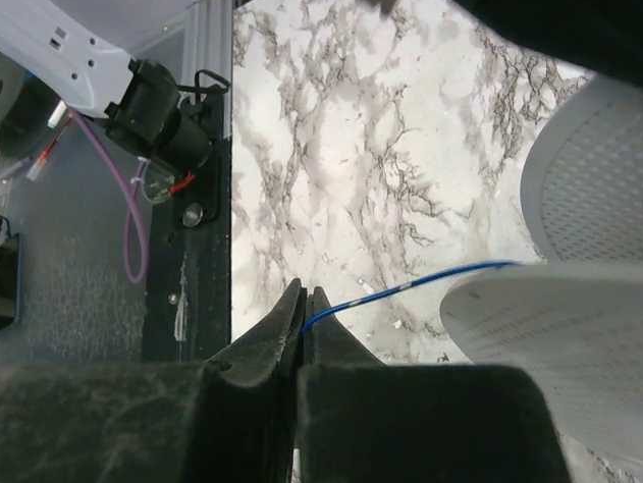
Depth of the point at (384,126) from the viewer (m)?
0.404 meters.

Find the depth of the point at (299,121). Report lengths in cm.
45.9 centimeters.

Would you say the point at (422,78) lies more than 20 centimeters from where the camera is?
Yep.

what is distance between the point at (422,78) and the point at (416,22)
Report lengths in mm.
75 millimeters.

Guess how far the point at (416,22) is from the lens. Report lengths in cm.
42.4 centimeters.

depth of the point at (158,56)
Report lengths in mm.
639 millimeters.

